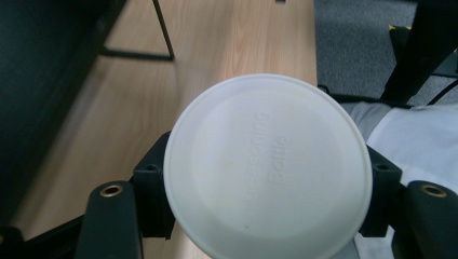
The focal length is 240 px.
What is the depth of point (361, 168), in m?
0.07
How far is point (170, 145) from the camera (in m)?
0.08
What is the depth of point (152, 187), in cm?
7.4
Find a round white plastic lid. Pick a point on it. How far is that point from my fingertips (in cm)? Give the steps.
Where the fingertips would meet: at (249, 145), depth: about 11.4 cm
Round white plastic lid: at (268, 164), depth: about 7.5 cm
Ahead = object depth - fingertip depth = 7.5 - 11.4 = -3.9 cm
Right of the fingertips: about 0.3 cm
Down from the fingertips: about 0.4 cm
Distance = sqrt(ahead^2 + right^2 + down^2) = sqrt((-3.9)^2 + 0.3^2 + 0.4^2) = 3.9 cm
